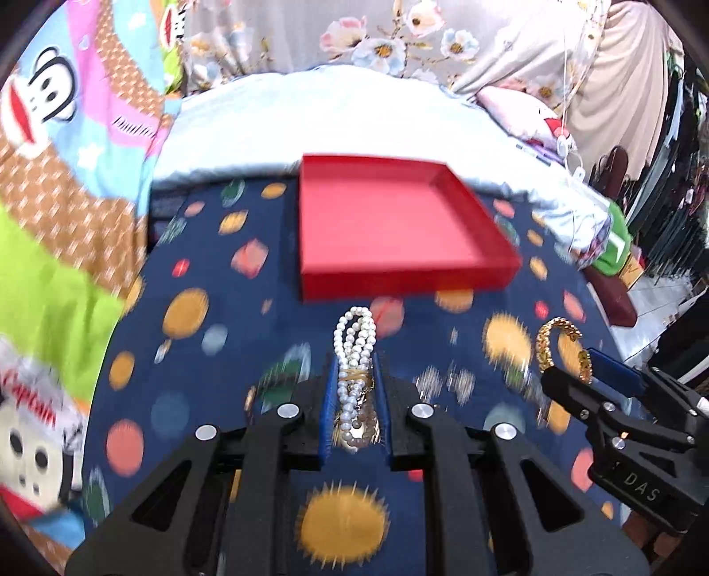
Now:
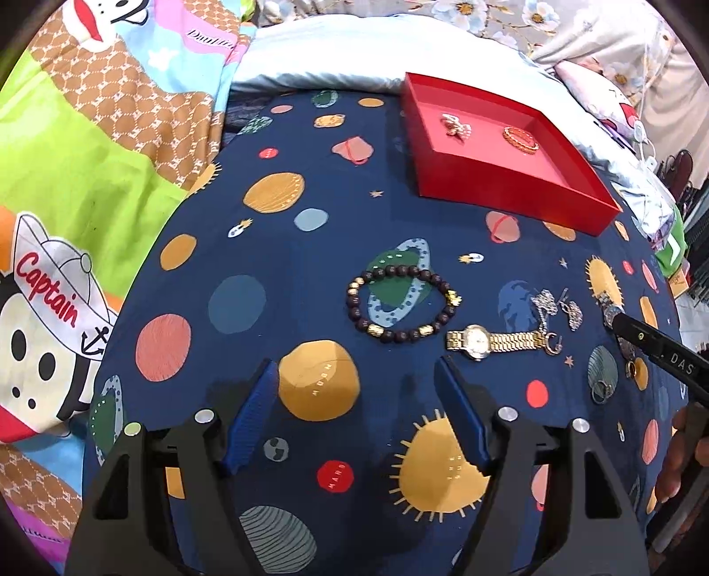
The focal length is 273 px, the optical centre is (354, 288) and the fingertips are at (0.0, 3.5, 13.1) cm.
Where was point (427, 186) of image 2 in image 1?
[310, 291]
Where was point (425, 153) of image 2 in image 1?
[303, 264]
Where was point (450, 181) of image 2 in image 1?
[334, 281]
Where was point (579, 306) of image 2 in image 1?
[472, 371]
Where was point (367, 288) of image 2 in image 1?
[260, 396]
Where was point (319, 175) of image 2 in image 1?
[221, 289]
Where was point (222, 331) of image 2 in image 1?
[163, 435]
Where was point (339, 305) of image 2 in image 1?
[239, 411]
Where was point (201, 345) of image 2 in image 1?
[151, 445]
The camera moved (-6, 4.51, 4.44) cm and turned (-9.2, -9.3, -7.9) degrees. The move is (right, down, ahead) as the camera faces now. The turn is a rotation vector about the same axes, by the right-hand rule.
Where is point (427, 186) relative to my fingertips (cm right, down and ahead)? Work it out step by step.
Match in image 1: (310, 291)
Lens distortion: too large to triangulate
Depth ≈ 21.1 cm
Right of the camera ≈ 6.1 cm
Down from the camera ≈ -8.4 cm
Offset = (right, down, depth) - fingertips = (6.1, -8.4, 21.1) - (0.0, 3.5, 13.1) = (6.1, -11.9, 8.0) cm
Between the fingers? no
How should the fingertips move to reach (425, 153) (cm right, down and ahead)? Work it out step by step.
Match in image 1: (303, 264)
Lens distortion: too large to triangulate
Depth ≈ 20.0 cm
Right of the camera ≈ 5.8 cm
Down from the camera ≈ -11.0 cm
Offset = (right, down, depth) - fingertips = (5.8, -11.0, 20.0) - (0.0, 3.5, 13.1) = (5.8, -14.5, 6.9) cm
Between the fingers? no
